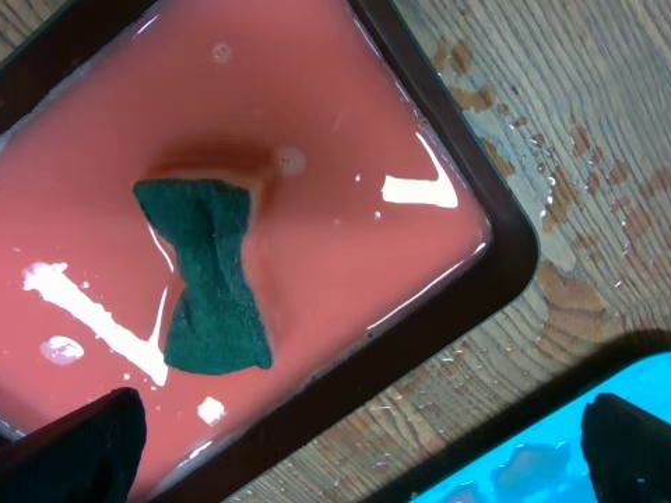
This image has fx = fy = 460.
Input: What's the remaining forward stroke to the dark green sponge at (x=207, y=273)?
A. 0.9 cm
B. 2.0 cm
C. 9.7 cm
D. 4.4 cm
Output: C.
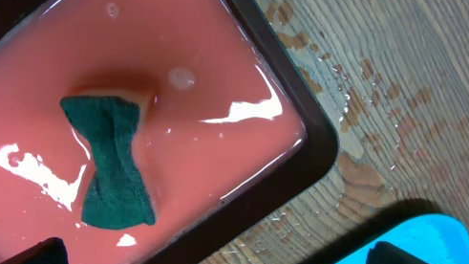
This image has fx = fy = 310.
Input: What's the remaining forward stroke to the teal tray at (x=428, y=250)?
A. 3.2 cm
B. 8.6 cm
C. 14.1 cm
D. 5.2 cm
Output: C.
